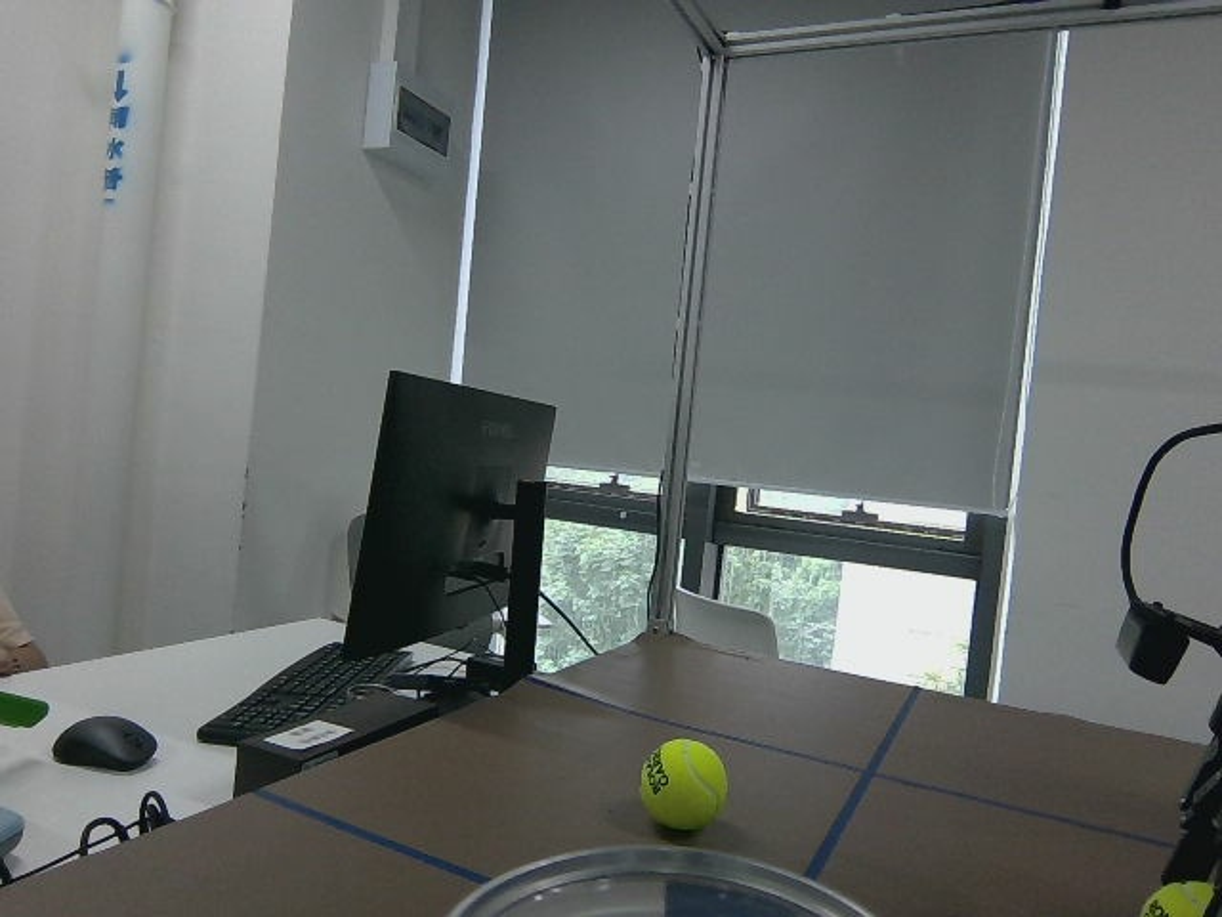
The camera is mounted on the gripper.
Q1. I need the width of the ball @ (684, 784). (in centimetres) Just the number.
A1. 6.6

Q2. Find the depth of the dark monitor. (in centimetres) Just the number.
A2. 108.7

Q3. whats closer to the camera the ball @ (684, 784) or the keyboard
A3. ball

